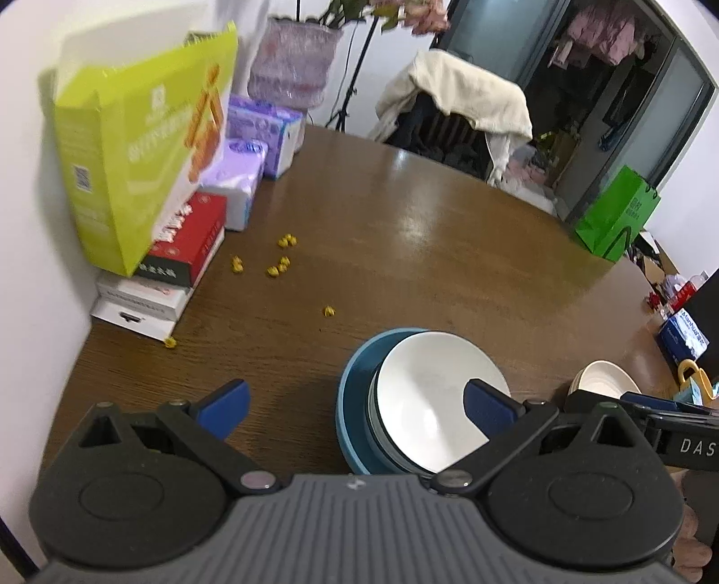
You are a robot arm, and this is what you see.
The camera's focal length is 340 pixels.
From where the camera stands, is the blue bowl at (355,391) or the spot at (545,181) closer? Reply in plain English.
Answer: The nearer one is the blue bowl at (355,391).
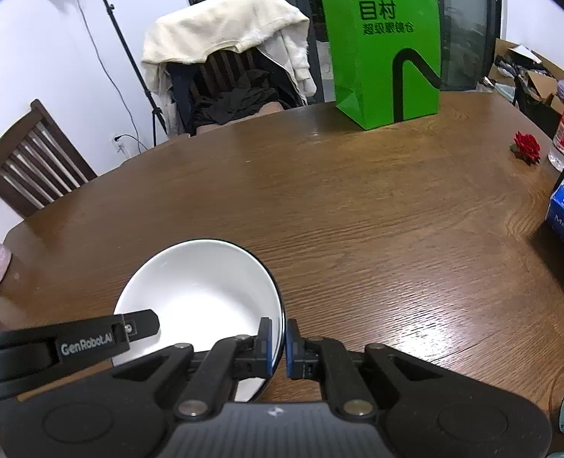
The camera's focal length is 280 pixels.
From where the camera stands, is the cream garment at (227,35) or the green paper bag at (386,58) closer? Reply in plain English.
Answer: The nearer one is the green paper bag.
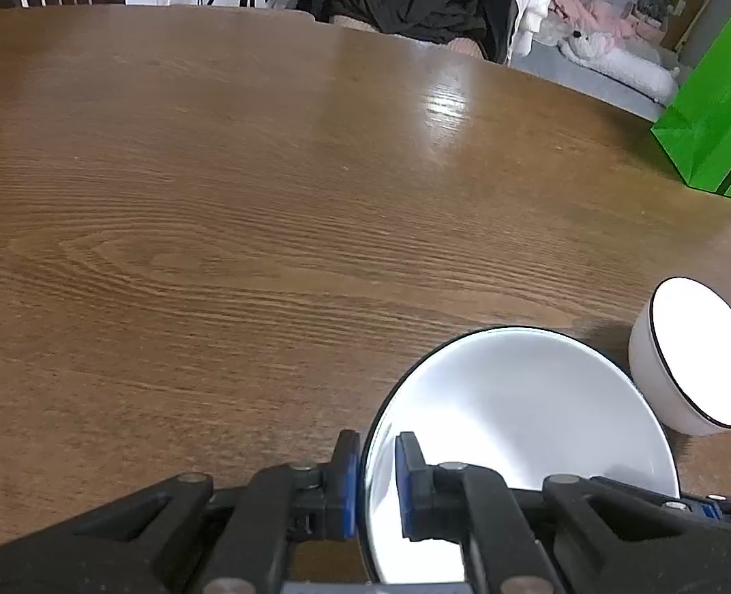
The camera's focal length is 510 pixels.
From where the camera stands, is the spot at (296,231) or the spot at (672,537) closer? Reply in plain English.
Answer: The nearer one is the spot at (672,537).
